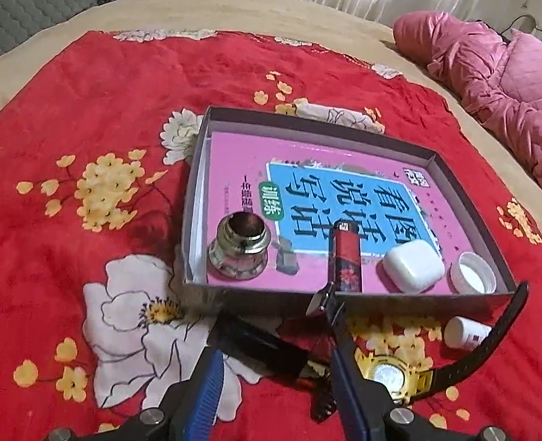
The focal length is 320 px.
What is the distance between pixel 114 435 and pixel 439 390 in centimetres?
18.9

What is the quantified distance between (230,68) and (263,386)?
452 millimetres

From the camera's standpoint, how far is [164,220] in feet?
0.786

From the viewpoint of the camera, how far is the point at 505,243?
1.126 ft

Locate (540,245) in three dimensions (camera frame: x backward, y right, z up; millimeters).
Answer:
(-372, 423, -18)

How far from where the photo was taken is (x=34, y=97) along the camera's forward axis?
0.324m

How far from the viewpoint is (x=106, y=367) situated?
0.493 feet

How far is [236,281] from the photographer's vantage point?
218 mm

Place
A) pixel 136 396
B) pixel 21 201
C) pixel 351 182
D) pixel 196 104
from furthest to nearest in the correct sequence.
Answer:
pixel 196 104
pixel 351 182
pixel 21 201
pixel 136 396

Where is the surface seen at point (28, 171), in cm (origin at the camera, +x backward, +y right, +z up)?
(-23.5, -22.5, 5.7)

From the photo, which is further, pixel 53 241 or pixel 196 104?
pixel 196 104

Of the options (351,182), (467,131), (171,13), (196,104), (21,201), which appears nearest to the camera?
(21,201)

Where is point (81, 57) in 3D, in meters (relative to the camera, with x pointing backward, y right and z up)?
(-0.429, -0.320, 0.295)

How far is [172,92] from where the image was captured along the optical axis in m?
0.386

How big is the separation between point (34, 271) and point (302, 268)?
0.201 m

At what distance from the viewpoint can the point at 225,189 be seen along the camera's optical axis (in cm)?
28.2

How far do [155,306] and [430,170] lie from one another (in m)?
0.377

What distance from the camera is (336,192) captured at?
311 mm

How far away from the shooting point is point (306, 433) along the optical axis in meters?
0.159

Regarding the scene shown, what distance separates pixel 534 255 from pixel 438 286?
0.252m

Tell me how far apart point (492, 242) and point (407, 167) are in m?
0.150

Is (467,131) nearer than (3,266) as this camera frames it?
No
